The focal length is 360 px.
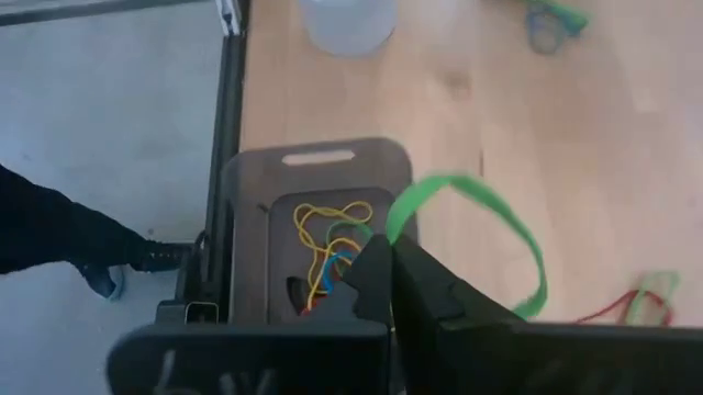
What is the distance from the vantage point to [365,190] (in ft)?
1.071

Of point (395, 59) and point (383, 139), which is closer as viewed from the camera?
point (383, 139)

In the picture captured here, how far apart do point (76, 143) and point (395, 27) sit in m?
1.493

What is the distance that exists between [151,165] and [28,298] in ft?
2.067

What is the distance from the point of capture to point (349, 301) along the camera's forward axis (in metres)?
0.066

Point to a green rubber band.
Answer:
(490, 199)

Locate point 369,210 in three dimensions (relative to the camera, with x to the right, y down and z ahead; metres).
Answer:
(0.018, 0.013, 0.320)

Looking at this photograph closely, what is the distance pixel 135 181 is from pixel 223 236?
3.780 ft

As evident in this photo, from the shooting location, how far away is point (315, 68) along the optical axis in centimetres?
37.3

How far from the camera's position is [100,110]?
1399mm

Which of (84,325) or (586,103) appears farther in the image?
(84,325)

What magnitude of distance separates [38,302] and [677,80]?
1.726 metres

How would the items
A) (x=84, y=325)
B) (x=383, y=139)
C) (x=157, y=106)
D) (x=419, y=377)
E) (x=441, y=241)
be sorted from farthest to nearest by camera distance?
(x=157, y=106), (x=84, y=325), (x=441, y=241), (x=383, y=139), (x=419, y=377)

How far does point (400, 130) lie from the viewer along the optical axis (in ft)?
1.119

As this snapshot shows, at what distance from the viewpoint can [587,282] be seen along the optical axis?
0.928 feet

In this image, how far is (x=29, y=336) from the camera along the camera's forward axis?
3.950 feet

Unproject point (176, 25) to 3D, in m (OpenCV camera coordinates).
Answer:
(-0.718, -0.705, 1.467)

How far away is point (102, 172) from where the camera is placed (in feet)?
4.315
